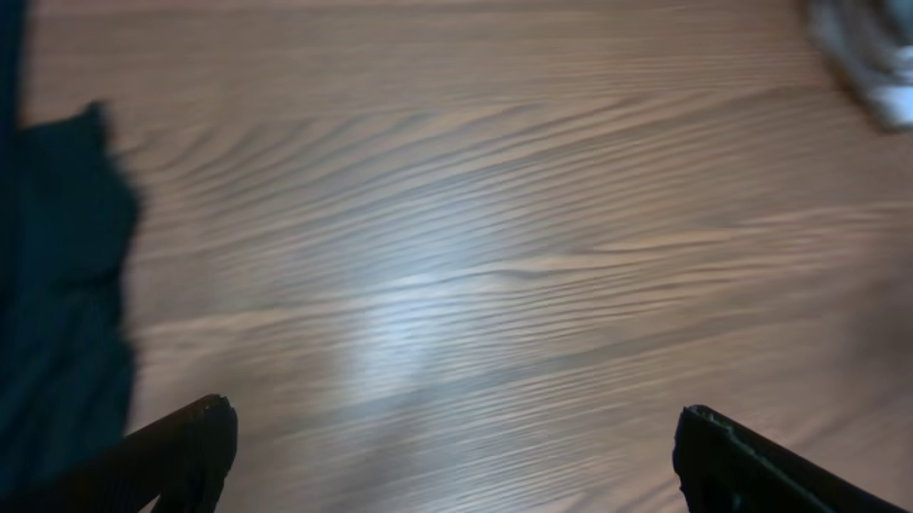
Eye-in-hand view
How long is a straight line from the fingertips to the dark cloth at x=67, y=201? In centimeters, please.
28.5 cm.
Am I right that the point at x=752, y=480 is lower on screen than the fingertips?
Yes.
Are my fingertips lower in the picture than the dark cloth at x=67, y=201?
Yes.
